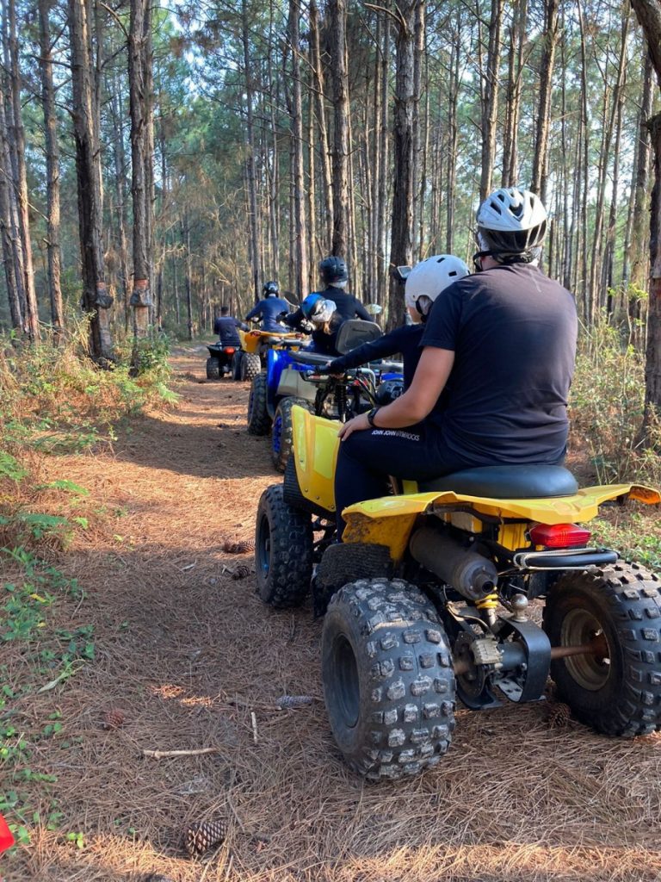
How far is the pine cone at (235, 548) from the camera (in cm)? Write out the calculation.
Edge pixels: (221, 548), (253, 547)
Real span ≈ 21.5 cm
Span in the image = √((253 - 221)² + (548 - 547)²) = 32 px
Focal length ≈ 660 px
Distance from the camera = focal length × real span / span in the image = 660 × 21.5 / 32 = 443.4 cm
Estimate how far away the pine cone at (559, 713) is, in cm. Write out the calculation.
Edge pixels: (558, 702), (558, 727)
Real span ≈ 9.6 cm
Span in the image = 727 - 702 = 25 px
Distance from the camera = focal length × real span / span in the image = 660 × 9.6 / 25 = 253.4 cm
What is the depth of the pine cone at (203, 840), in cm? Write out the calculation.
Edge pixels: (184, 835), (226, 835)
Real span ≈ 12.4 cm
Span in the image = 226 - 184 = 42 px
Distance from the camera = focal length × real span / span in the image = 660 × 12.4 / 42 = 194.9 cm
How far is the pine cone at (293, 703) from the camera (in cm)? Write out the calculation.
Edge pixels: (276, 701), (314, 701)
Real span ≈ 15.5 cm
Span in the image = 314 - 276 = 38 px
Distance from the camera = focal length × real span / span in the image = 660 × 15.5 / 38 = 269.2 cm
